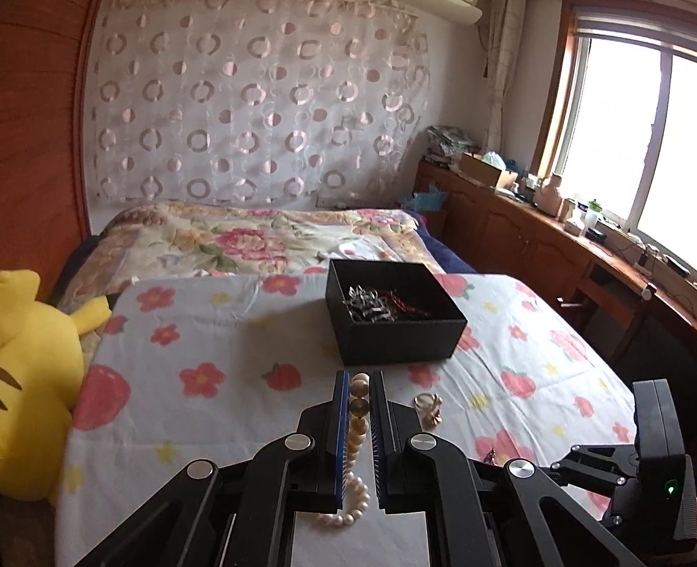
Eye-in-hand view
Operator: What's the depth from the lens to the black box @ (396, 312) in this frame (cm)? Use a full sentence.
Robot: Looking through the camera, the black box @ (396, 312) is about 36.5 centimetres away.
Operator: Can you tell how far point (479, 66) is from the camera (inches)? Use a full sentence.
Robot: Point (479, 66) is at a depth of 77.5 inches.
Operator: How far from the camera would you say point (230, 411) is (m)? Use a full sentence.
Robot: Point (230, 411) has a depth from the camera of 0.242 metres.
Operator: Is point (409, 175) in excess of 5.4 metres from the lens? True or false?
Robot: false
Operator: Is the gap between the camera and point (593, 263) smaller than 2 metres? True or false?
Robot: true
